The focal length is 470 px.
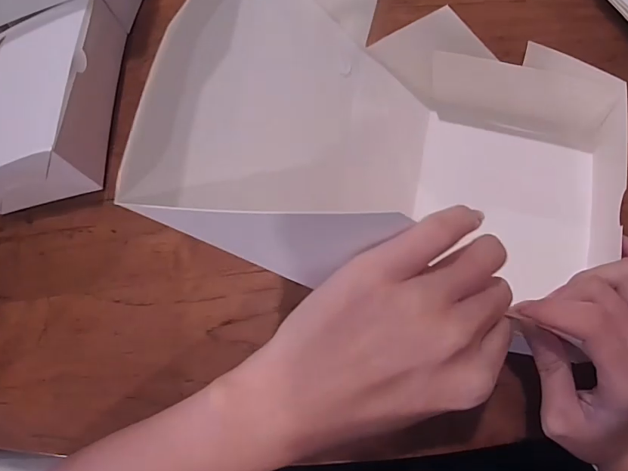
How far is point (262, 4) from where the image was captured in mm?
211

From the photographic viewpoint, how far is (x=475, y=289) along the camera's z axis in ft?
0.54

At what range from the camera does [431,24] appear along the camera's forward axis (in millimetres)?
247

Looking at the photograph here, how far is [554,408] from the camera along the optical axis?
19.5 centimetres

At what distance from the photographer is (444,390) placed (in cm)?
16.0
